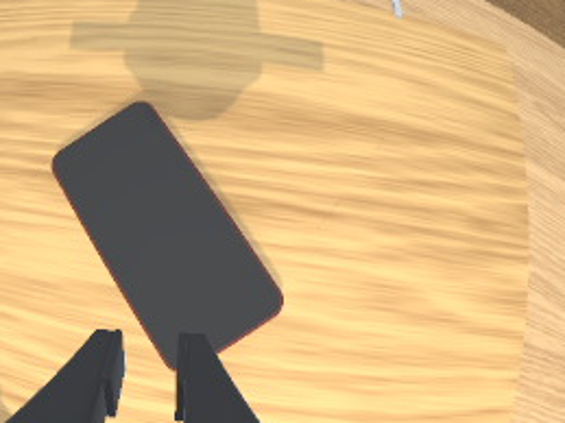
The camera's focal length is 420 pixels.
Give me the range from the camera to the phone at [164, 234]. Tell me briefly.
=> Estimated at 0.214 m.
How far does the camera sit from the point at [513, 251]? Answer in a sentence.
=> That's 0.246 m.
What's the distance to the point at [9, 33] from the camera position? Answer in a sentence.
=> The point at [9, 33] sits about 0.243 m away.
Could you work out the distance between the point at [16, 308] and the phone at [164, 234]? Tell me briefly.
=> Roughly 0.100 m.
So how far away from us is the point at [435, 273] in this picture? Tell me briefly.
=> Close to 0.235 m.
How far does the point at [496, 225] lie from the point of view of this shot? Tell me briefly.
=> Looks like 0.248 m.
